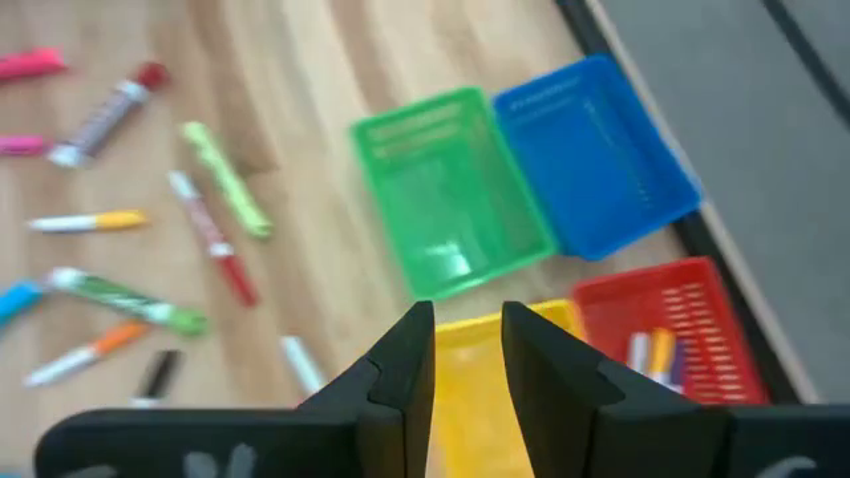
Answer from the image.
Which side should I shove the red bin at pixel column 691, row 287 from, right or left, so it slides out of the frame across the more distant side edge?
right
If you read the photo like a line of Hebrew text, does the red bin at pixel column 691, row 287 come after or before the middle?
before
